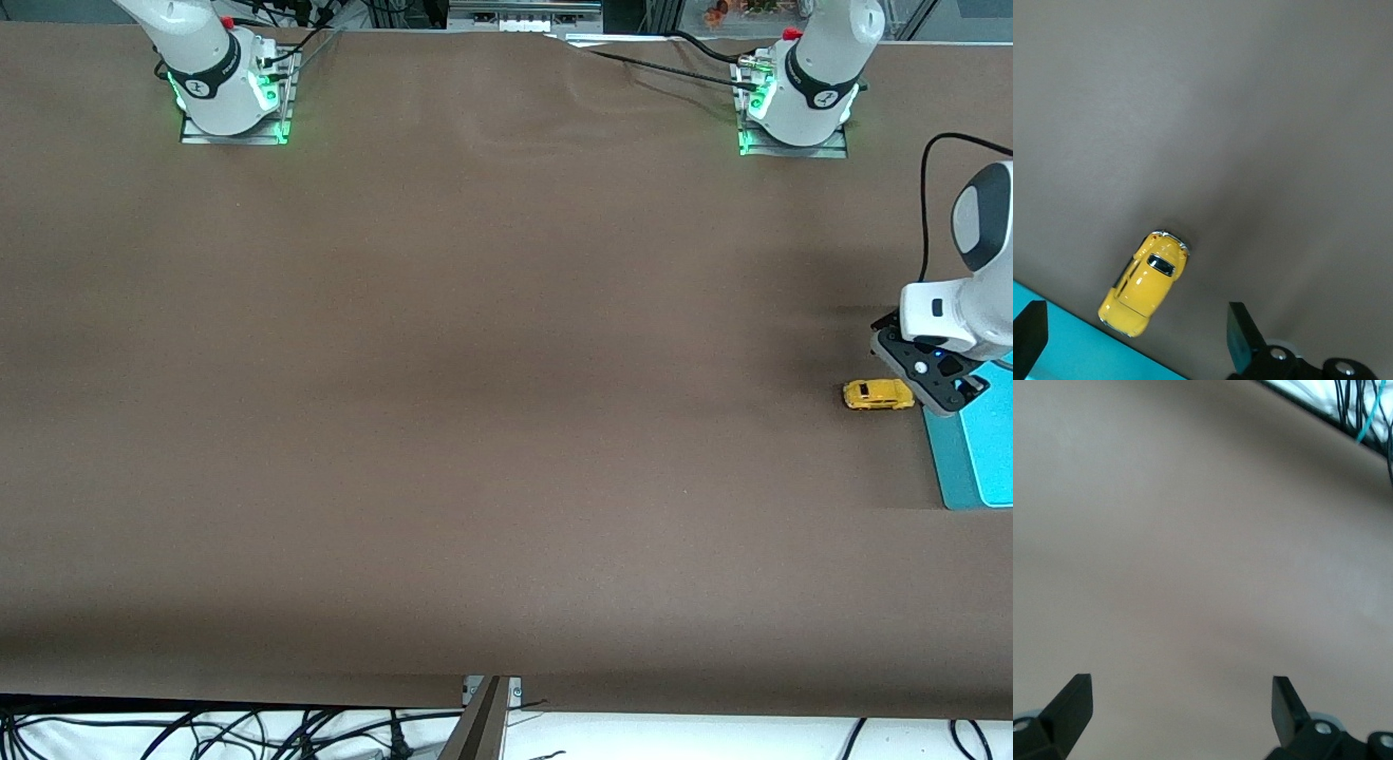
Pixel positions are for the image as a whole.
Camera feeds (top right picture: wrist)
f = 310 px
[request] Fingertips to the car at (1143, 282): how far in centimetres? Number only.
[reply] 10.5
